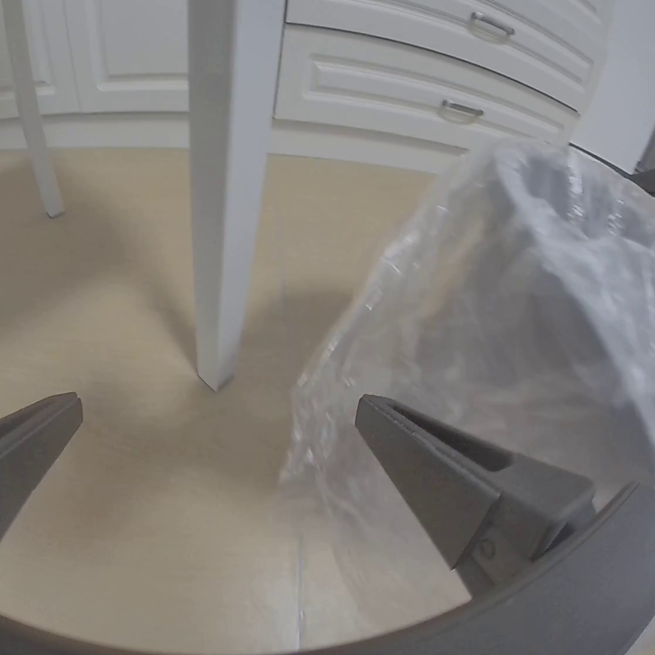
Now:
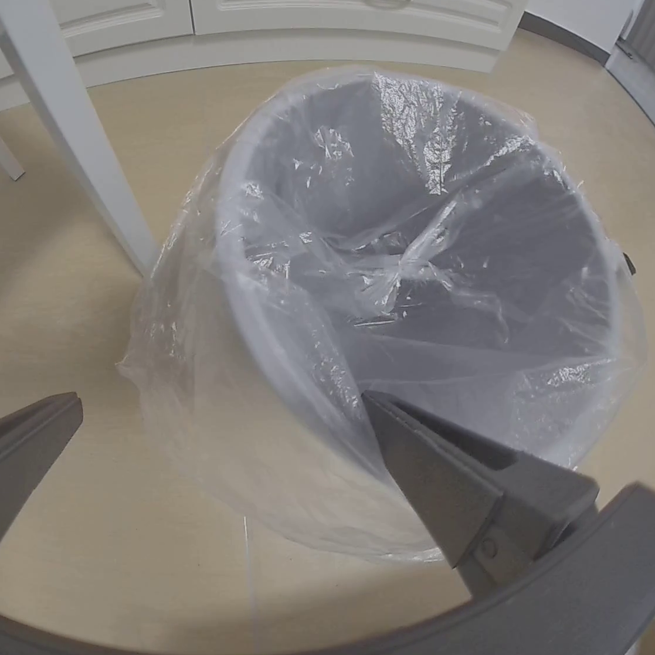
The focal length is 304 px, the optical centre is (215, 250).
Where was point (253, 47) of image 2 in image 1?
[325, 143]
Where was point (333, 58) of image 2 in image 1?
[399, 167]
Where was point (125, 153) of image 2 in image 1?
[185, 218]
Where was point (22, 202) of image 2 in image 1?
[53, 241]
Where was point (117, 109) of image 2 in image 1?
[179, 174]
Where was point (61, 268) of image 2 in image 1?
[84, 331]
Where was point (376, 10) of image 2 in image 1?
[446, 122]
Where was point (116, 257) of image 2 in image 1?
[159, 334]
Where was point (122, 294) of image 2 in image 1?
[160, 383]
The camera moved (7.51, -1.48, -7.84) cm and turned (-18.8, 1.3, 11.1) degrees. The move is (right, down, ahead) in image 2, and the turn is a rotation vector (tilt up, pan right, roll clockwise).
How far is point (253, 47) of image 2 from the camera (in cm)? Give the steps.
Same point in image 1: (325, 143)
Lens distortion: too large to triangulate
Estimated depth ≈ 57.8 cm
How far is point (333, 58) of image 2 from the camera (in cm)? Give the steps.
Same point in image 1: (399, 167)
Lens distortion: too large to triangulate
Estimated depth ≈ 59.7 cm
